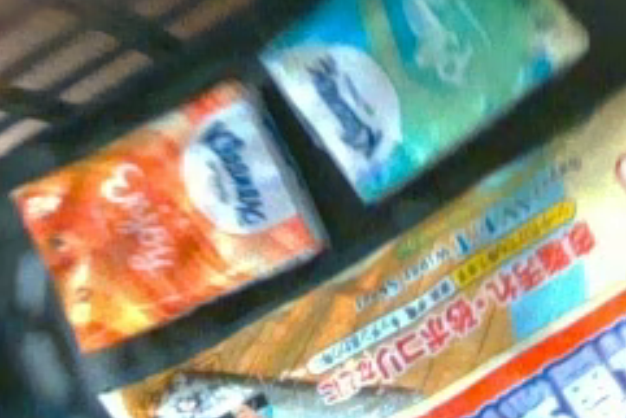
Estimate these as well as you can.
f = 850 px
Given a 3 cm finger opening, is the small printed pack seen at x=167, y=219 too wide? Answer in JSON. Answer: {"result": true}
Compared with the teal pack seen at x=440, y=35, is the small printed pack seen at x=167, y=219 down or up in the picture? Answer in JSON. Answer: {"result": "down"}
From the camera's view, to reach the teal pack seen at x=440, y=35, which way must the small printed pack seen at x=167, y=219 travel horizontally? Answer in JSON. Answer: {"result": "right"}
